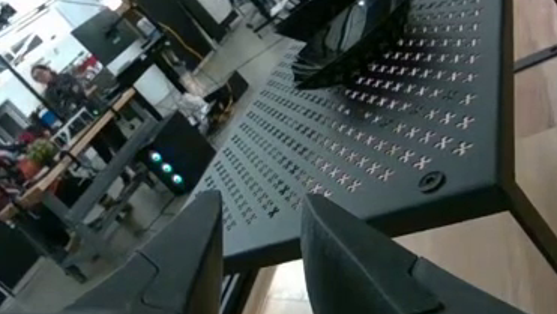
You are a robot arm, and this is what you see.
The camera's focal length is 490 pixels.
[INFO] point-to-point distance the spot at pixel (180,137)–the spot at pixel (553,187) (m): 3.80
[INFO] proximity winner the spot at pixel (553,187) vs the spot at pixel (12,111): spot at pixel (553,187)
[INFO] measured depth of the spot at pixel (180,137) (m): 3.99
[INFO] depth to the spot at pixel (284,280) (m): 0.46
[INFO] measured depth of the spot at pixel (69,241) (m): 3.70
